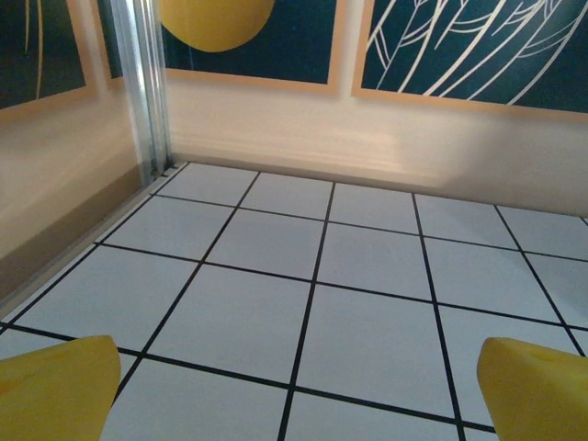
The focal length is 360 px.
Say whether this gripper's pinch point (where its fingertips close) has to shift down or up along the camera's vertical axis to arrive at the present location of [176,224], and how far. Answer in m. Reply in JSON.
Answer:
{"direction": "up", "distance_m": 0.032}

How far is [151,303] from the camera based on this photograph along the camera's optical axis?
10.83 inches

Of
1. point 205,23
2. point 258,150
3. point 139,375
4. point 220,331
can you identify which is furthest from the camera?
point 258,150

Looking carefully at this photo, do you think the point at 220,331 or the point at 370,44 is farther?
the point at 370,44

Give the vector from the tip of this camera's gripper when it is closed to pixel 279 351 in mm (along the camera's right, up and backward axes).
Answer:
(-10, -53, -152)

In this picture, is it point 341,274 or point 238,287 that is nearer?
point 238,287

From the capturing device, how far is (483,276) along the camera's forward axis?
32.8 centimetres

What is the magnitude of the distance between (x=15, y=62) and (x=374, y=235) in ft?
1.186

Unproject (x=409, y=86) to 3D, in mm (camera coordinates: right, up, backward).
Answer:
(139, 161, -429)

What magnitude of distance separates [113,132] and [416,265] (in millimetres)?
382

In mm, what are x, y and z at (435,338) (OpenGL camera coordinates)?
(104, -84, -263)

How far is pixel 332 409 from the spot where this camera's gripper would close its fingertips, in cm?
14.3

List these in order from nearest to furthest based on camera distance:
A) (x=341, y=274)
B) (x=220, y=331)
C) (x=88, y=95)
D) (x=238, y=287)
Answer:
(x=220, y=331) → (x=238, y=287) → (x=341, y=274) → (x=88, y=95)

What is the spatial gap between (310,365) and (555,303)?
8.68 inches

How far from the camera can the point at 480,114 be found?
0.427 m

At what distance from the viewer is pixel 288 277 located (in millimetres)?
311

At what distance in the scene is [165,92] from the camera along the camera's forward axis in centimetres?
48.7

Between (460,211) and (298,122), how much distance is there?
22.9 cm

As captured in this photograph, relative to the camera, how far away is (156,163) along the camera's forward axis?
0.508m

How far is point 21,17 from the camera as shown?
0.311 m

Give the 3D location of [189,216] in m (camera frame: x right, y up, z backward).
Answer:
(-0.108, 0.007, -0.384)

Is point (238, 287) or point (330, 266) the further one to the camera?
point (330, 266)

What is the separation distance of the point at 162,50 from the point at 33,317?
0.350m

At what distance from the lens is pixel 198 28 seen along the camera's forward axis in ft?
1.454

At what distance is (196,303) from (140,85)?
316mm

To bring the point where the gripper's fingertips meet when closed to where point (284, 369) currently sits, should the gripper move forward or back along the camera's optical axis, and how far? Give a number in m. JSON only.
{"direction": "forward", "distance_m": 0.140}

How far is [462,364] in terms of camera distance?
24.5 centimetres
